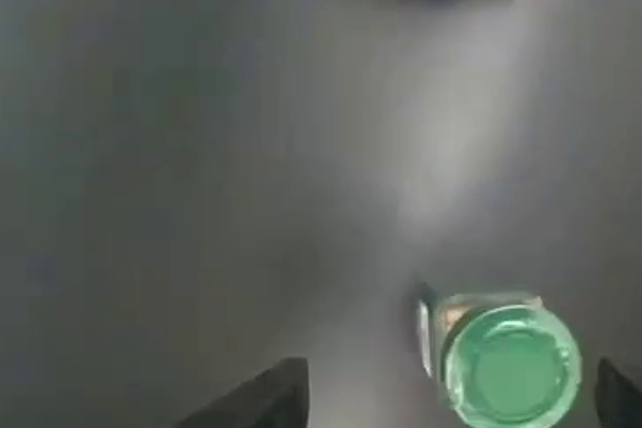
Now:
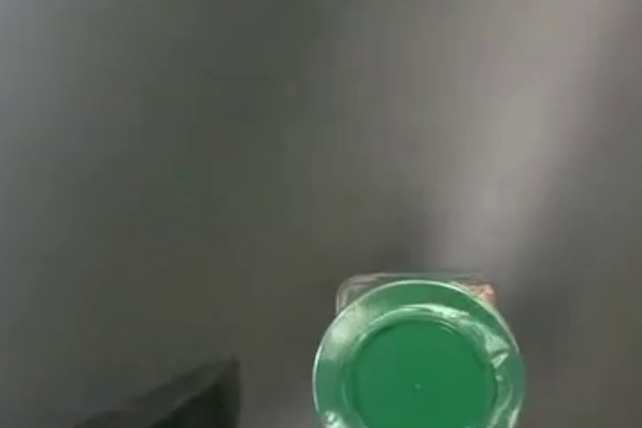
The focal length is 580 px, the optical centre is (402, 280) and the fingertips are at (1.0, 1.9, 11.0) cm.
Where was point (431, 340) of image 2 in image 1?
[522, 347]
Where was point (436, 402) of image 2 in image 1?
[525, 387]
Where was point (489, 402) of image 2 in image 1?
[557, 386]
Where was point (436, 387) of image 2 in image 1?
[525, 378]
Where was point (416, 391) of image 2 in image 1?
[513, 381]
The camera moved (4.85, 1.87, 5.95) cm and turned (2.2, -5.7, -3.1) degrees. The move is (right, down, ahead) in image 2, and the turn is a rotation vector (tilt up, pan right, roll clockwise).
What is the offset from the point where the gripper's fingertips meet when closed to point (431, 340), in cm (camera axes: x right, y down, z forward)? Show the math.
In image 1: (522, 347)
Lens distortion: small
Without the rotation = (522, 347) rotated by (-2.2, 5.7, 3.1) degrees = (580, 380)
Disparity in x = 580 - 431 = 149 px
Pixels from centre = 580 - 402 = 178 px
Depth = (focal length · move right - pixels from centre · move ahead) / disparity = (580 · 4.85 - 178 · 5.95) / 149 = (2813 - 1059.1) / 149 = 1753.9 / 149 = 11.8 cm
Right of the camera = (x - centre x) · depth / focal length = (431 - 402) · 11.8 / 580 = 0.6 cm
Down from the camera = (y - centre y) · depth / focal length = (340 - 280) · 11.8 / 580 = 1.2 cm
From the fingertips = (right, down, depth) - fingertips = (0.6, 1.2, 11.8) - (1.0, 1.9, 11.0) = (-0.4, -0.7, 0.8) cm
If I closed now, would that point be between the fingertips? maybe
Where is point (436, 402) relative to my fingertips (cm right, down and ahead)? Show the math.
In image 1: (525, 387)
Lens distortion: small
Without the rotation = (525, 387) rotated by (-2.2, 5.7, 3.1) degrees = (581, 422)
Disparity in x = 581 - 436 = 145 px
Pixels from centre = 581 - 402 = 179 px
Depth = (focal length · move right - pixels from centre · move ahead) / disparity = (580 · 4.85 - 179 · 5.95) / 145 = (2813 - 1065.05) / 145 = 1747.95 / 145 = 12.1 cm
Right of the camera = (x - centre x) · depth / focal length = (436 - 402) · 12.1 / 580 = 0.7 cm
Down from the camera = (y - centre y) · depth / focal length = (402 - 280) · 12.1 / 580 = 2.5 cm
From the fingertips = (right, down, depth) - fingertips = (0.7, 2.5, 12.1) - (1.0, 1.9, 11.0) = (-0.3, 0.6, 1.1) cm
If I closed now, would that point be between the fingertips? maybe
